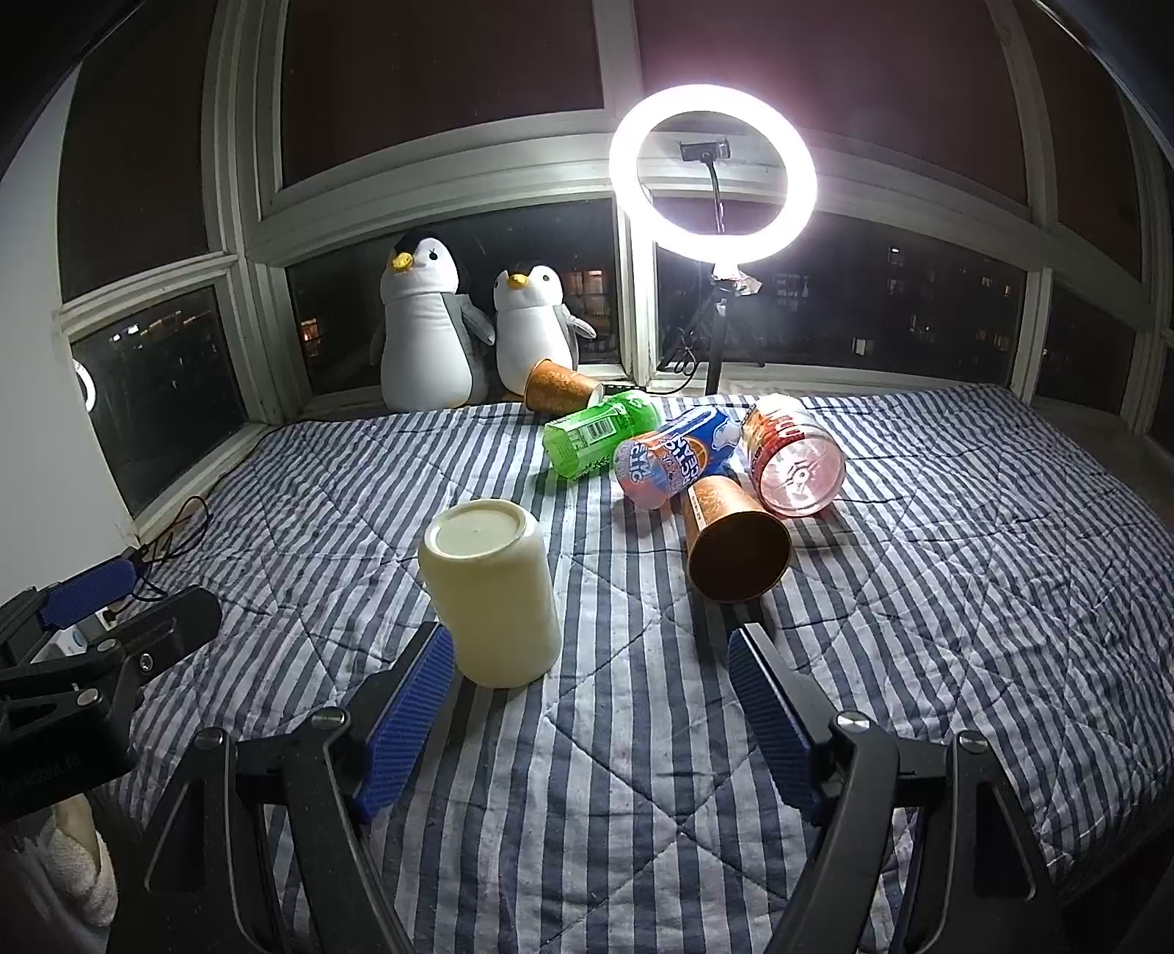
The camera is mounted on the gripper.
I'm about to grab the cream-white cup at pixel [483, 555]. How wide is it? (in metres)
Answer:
roughly 0.069 m
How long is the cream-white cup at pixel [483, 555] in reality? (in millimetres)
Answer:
About 117 mm.
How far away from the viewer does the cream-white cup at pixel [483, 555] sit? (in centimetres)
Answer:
Its depth is about 22.6 cm.
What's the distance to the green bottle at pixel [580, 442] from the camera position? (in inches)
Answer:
The green bottle at pixel [580, 442] sits about 17.4 in away.
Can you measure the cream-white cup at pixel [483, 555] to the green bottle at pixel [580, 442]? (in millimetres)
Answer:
Estimated: 239 mm.
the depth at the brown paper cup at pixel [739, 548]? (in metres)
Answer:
About 0.324 m from the camera.
